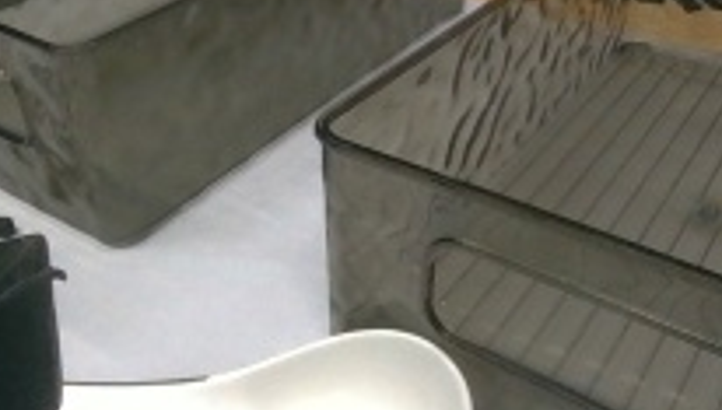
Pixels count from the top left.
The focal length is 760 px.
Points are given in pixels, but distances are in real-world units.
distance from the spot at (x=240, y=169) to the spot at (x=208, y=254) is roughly 0.05m
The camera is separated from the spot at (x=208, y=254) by 0.26m.
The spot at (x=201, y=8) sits 0.25m from the camera.
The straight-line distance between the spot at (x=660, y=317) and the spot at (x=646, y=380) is 0.08m.
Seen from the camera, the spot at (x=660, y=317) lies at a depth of 0.15m.
